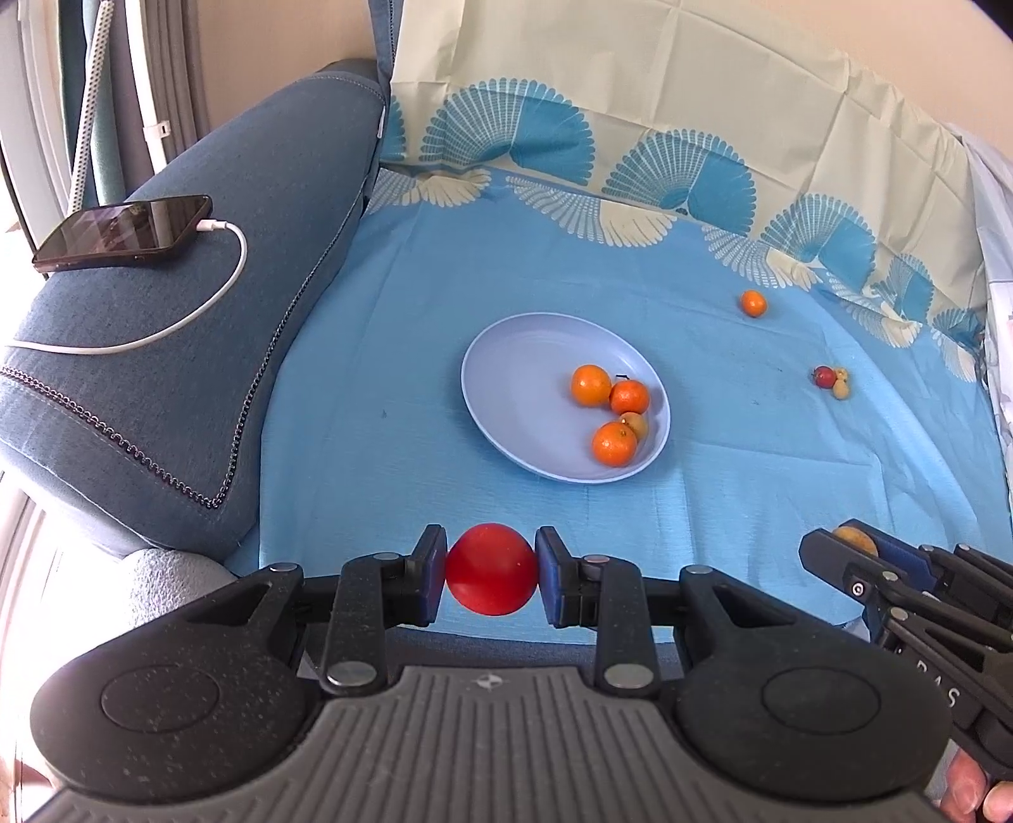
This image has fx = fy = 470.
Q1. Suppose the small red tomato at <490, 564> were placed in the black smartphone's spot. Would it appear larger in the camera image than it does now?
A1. No.

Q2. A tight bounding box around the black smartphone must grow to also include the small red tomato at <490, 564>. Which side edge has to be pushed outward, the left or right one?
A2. Right.

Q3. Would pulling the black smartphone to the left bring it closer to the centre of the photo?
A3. No.

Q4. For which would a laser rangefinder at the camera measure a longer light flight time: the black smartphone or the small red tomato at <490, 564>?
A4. The black smartphone.

